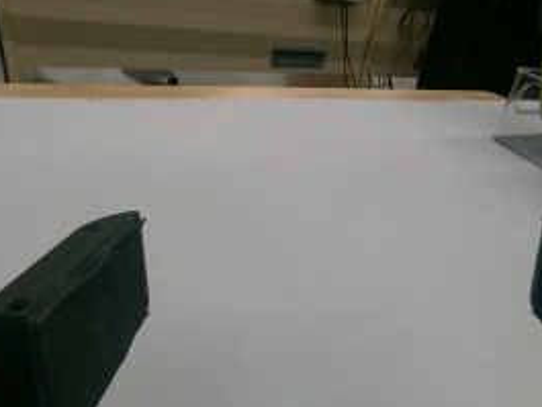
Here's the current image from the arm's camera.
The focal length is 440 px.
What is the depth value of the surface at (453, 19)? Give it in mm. 1401 mm
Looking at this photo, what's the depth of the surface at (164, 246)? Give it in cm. 23.1 cm
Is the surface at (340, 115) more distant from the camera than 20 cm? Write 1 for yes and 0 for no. 1
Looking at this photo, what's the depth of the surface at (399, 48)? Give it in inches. 66.7 in
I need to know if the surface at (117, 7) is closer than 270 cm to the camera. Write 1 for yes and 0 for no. 1
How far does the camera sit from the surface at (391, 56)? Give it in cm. 170.2 cm
